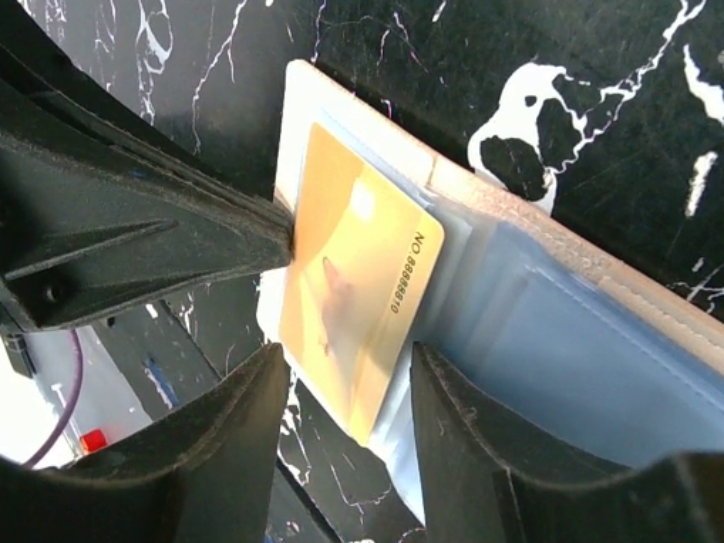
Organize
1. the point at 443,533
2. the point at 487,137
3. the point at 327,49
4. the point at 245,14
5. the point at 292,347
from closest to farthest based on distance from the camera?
the point at 443,533, the point at 487,137, the point at 327,49, the point at 245,14, the point at 292,347

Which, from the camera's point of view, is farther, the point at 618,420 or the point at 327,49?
the point at 327,49

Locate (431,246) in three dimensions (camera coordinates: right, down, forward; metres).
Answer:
(0.016, -0.006, 0.128)

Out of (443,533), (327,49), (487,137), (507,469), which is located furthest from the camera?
(327,49)

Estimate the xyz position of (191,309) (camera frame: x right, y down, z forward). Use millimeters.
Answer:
(-84, 18, 271)

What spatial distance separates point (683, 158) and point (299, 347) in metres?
0.13

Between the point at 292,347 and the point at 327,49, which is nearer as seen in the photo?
the point at 327,49

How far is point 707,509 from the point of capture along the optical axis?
32mm

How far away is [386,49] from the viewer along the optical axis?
0.438 feet

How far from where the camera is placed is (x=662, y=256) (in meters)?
0.10

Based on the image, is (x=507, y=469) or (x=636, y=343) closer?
(x=507, y=469)

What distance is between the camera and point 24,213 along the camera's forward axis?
15.4 cm

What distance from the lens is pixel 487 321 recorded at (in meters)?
0.13

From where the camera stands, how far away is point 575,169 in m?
0.11

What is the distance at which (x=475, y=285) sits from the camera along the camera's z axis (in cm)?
12.8

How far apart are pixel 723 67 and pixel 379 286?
8.6cm

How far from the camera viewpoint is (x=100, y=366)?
45.2 centimetres

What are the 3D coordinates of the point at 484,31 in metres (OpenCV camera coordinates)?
(0.025, -0.048, 0.114)

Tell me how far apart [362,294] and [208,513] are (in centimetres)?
8.7

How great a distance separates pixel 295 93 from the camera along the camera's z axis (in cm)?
15.8

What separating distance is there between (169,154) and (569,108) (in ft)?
0.36

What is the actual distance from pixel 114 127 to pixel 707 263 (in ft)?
0.47

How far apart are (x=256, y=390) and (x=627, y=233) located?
0.08 meters
